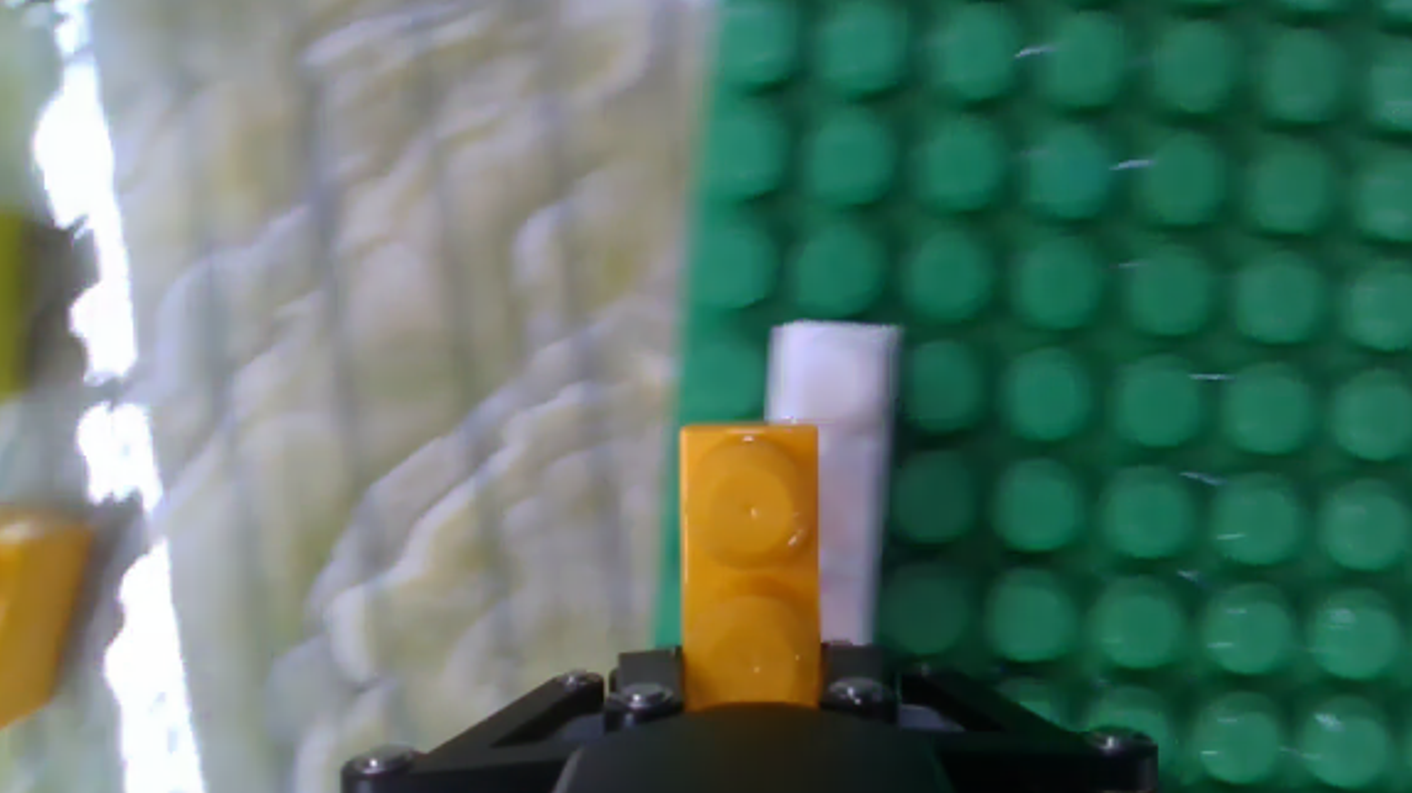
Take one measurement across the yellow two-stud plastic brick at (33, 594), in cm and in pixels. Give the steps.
Physical size ≈ 6.7 cm
Edge pixels: (33, 513), (33, 710)
Size in the image = 710 − 513 = 197 px
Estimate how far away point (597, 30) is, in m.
0.375
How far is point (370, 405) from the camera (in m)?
0.374
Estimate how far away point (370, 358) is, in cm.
37.3
